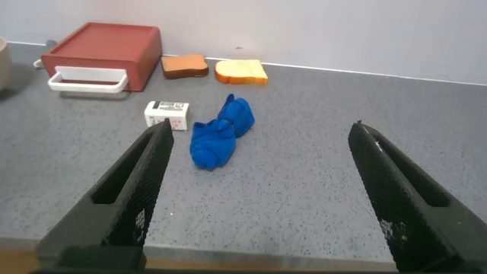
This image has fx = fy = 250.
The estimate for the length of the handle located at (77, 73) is 0.157 metres.
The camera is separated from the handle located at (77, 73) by 0.533 metres.
